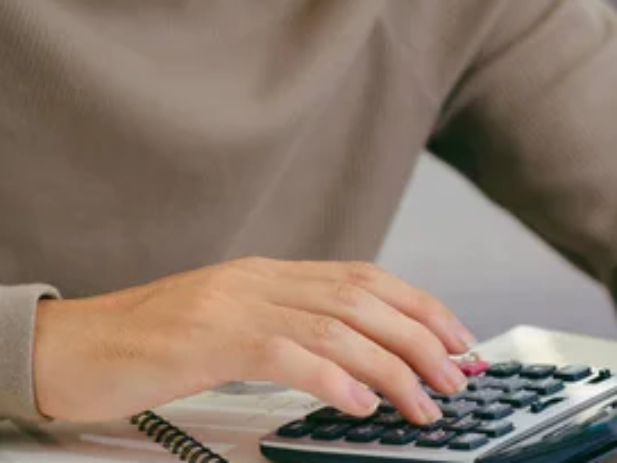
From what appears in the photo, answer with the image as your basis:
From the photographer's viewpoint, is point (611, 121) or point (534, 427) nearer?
point (534, 427)

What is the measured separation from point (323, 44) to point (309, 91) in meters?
0.03

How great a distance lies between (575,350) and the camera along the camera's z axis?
0.85 meters

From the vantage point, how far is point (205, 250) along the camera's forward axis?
1121 millimetres

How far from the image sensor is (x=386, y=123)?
120 centimetres

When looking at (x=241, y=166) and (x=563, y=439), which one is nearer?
(x=563, y=439)

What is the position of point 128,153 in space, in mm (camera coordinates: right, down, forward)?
(-112, -49, 1050)

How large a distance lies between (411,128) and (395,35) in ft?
0.24

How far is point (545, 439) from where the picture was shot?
0.65 meters

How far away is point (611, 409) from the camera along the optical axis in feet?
2.19

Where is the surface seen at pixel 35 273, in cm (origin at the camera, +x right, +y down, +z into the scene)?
(-17, 3, 107)

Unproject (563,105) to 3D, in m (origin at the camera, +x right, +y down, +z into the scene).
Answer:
(0.18, -0.09, 1.18)

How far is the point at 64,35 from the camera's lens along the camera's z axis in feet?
3.28

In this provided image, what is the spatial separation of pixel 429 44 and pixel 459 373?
0.51 metres

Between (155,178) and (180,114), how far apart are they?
5cm

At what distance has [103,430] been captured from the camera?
774mm

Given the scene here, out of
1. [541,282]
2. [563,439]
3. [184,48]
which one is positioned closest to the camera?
[563,439]

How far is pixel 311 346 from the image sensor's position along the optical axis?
2.33ft

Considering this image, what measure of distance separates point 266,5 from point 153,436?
425 mm

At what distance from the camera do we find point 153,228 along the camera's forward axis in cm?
109

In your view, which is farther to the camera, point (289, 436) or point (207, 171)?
point (207, 171)

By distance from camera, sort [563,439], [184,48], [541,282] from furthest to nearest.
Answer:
1. [541,282]
2. [184,48]
3. [563,439]

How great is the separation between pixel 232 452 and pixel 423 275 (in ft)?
2.89
